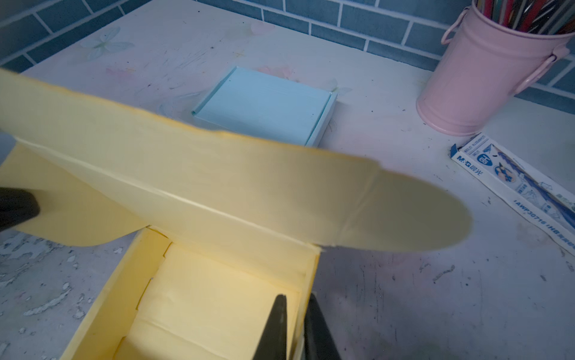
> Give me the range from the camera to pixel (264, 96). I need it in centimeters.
Close to 26.3cm.
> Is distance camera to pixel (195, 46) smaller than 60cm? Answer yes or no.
Yes
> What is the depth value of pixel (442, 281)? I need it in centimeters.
It's about 19.7cm away.
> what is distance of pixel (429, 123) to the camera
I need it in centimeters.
Somewhere near 28.6cm.
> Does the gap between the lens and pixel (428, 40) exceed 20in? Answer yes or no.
No
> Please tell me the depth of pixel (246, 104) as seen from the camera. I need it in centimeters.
Close to 25.7cm.
